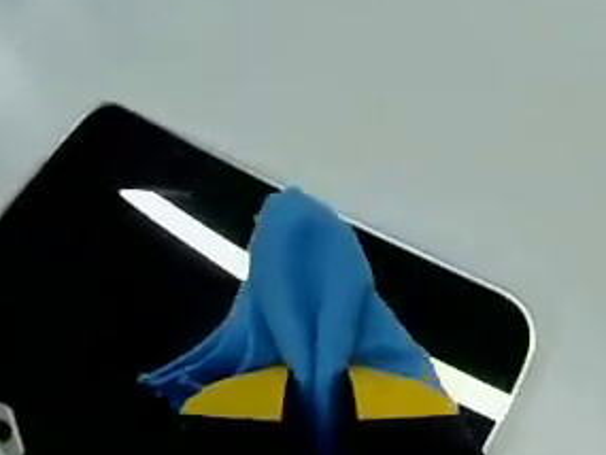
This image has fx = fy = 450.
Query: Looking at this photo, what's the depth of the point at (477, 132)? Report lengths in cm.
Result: 16.5 centimetres
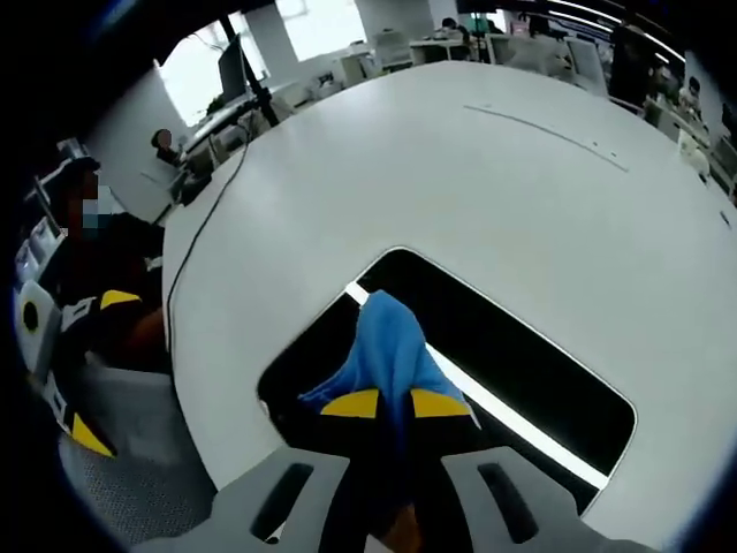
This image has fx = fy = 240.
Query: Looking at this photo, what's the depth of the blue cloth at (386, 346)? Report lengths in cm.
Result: 11.5 centimetres
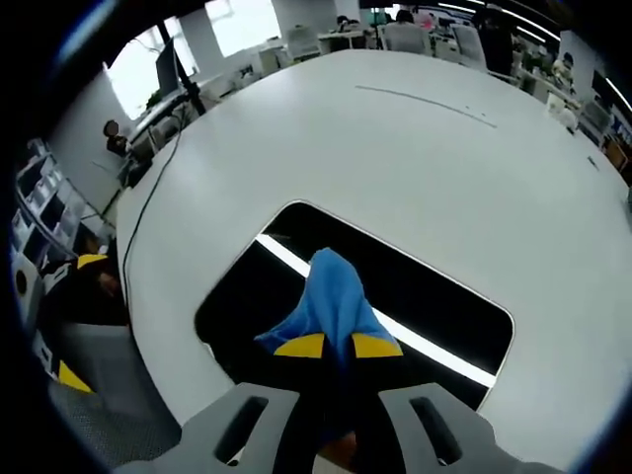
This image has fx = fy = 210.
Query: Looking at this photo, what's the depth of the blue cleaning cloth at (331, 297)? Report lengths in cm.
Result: 11.4 centimetres
